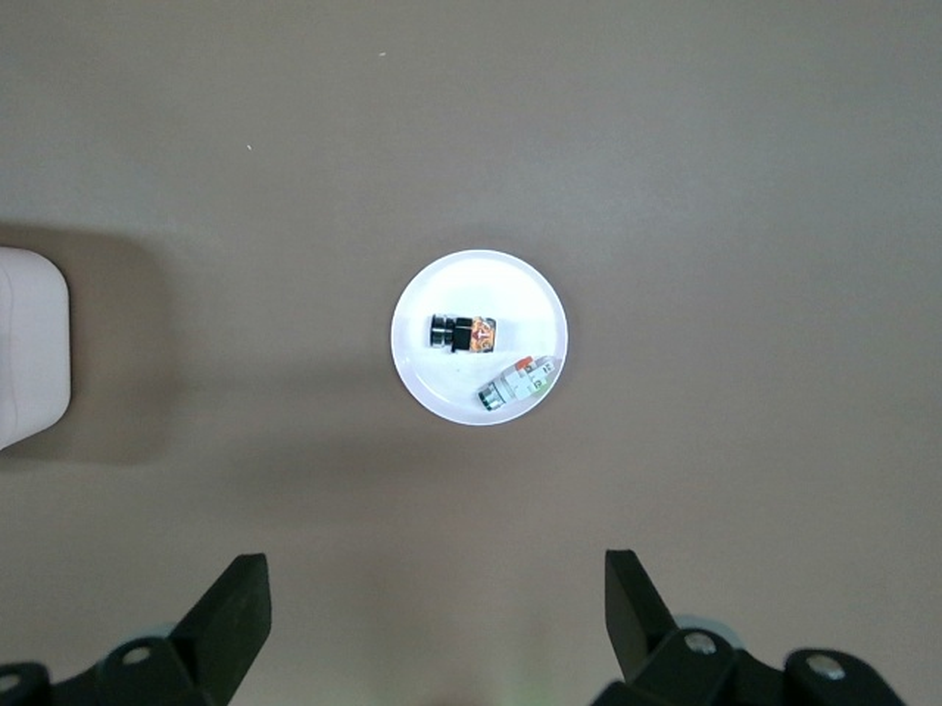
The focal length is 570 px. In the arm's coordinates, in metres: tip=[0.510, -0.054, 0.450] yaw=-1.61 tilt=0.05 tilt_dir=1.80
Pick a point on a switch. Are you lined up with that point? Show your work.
Switch: pixel (518, 383)
Spot straight below the gripper: (480, 356)
Offset right in the image ≈ 0.040 m
Offset up in the image ≈ -0.023 m
Image right, in the arm's axes = (cos(yaw), sin(yaw)) = (cos(-1.61), sin(-1.61)) = (-0.039, -0.999)
Image up, in the arm's axes = (-sin(yaw), cos(yaw)) = (0.999, -0.039)
Move = offset right × image right + offset up × image up = 0.040 × (-0.039, -0.999) + (-0.023) × (0.999, -0.039) = (-0.025, -0.039) m
New position = tip + move = (0.510, -0.054) + (-0.025, -0.039) = (0.485, -0.093) m
Length of the move = √((-0.025)² + (-0.039)²) = 0.046 m
Lined up (within 0.02 m)? 0.046 ≥ 0.02, so no
